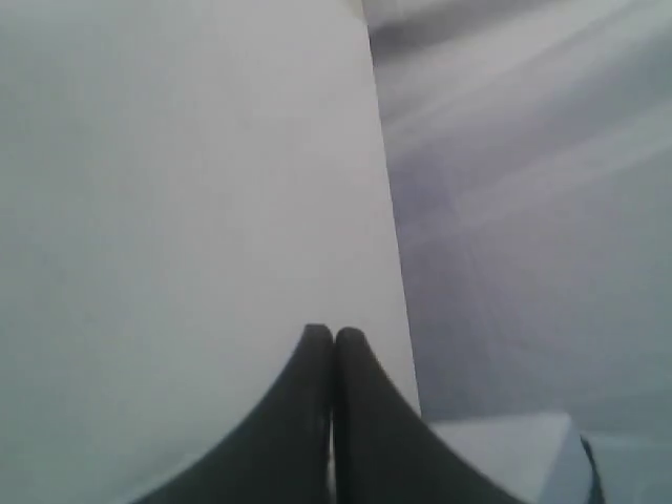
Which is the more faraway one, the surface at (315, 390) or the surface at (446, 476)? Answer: the surface at (315, 390)
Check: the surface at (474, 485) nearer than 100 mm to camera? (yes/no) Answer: yes
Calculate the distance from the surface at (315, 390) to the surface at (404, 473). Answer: 26 mm
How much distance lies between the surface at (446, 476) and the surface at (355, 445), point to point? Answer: 14 mm
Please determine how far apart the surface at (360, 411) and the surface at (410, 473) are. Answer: 18 mm
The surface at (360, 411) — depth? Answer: 83 mm
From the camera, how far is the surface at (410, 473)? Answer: 66 mm
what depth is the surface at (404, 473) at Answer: 66 mm
